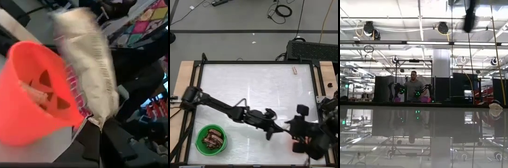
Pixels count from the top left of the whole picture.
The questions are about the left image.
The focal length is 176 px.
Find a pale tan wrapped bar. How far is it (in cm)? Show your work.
Pixel: (87, 67)
Edge pixels: (66, 9), (113, 114)
Apparent size = √((113 - 66)² + (114 - 9)²) = 115 px
True size ≈ 7.2 cm
Distance = focal length · true size / apparent size = 176 · 7.2 / 115 = 11.0 cm
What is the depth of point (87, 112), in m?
0.101
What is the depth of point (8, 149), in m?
0.280
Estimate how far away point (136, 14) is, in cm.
372.5
